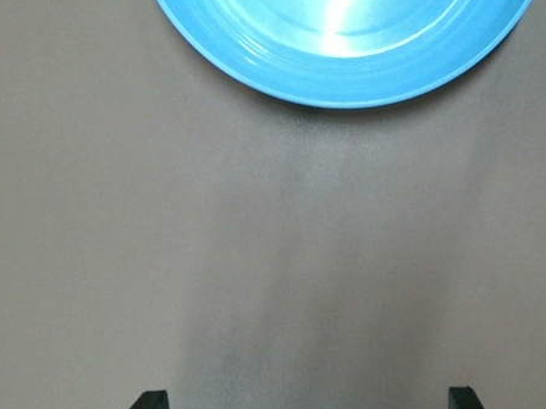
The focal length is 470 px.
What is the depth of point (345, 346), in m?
0.256
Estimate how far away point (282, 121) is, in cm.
24.4
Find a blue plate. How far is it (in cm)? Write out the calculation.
Position in the image: (318, 16)
Opposite edges: (169, 17), (519, 17)
Apparent size = 519 - 169 = 350 px
True size ≈ 16.0 cm
Depth = focal length * true size / apparent size = 470 * 16.0 / 350 = 21.5 cm
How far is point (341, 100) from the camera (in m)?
0.220
